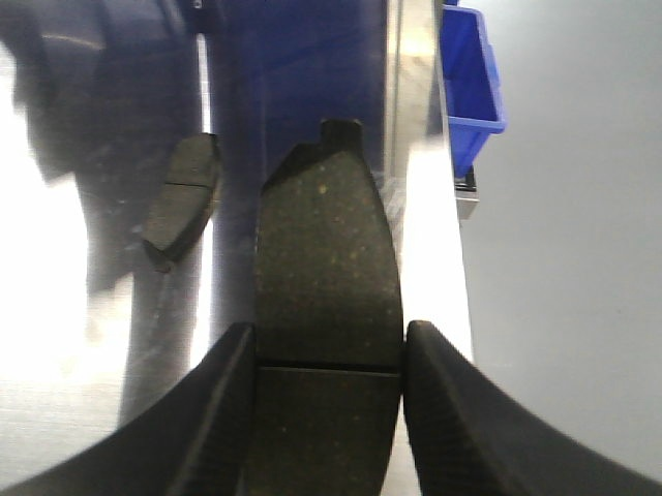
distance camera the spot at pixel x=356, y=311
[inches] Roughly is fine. 5 inches, roughly.
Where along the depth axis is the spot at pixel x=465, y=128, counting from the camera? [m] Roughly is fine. It's 0.99 meters away.
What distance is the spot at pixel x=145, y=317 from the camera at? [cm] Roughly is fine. 31 centimeters, roughly.
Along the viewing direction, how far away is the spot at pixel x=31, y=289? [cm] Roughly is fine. The depth is 32 centimeters.
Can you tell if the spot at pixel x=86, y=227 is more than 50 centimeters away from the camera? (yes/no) no
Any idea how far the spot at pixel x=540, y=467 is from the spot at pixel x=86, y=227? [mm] Looks like 341 millimeters.
